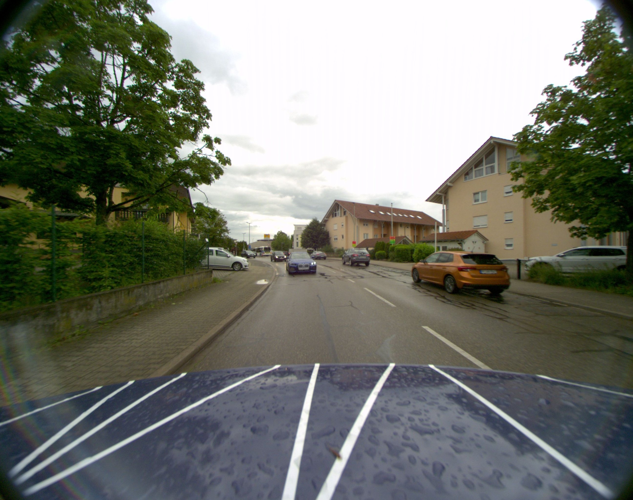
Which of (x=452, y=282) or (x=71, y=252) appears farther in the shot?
(x=452, y=282)

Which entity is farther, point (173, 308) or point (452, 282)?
point (452, 282)

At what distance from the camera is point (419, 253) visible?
1886cm

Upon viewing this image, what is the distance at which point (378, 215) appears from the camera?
49567mm

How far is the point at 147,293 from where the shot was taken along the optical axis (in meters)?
5.70

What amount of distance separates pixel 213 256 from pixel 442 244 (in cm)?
2219

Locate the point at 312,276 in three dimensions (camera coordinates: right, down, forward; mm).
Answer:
(-315, 1479, 13758)

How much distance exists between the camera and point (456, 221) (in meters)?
27.4

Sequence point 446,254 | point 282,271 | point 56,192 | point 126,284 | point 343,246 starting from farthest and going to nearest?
point 343,246, point 446,254, point 282,271, point 56,192, point 126,284

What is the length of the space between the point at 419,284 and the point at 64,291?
421 inches

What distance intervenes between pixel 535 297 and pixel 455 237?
1728cm

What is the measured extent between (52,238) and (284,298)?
5.63 meters

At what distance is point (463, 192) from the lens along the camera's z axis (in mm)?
26758

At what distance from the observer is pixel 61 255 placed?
4.23 m

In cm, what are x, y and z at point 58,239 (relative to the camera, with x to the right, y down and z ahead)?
(-477, -24, 410)

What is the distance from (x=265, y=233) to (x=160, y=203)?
6132 centimetres

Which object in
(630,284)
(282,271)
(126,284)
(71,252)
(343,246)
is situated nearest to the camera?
(71,252)

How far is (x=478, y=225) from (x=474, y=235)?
12.7ft

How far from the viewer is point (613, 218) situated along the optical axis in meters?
6.18

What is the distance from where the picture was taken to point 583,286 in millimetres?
7873

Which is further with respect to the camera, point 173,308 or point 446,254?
point 446,254

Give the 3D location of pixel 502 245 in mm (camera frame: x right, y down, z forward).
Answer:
(19502, -708, 23476)

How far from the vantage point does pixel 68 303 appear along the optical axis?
13.6ft
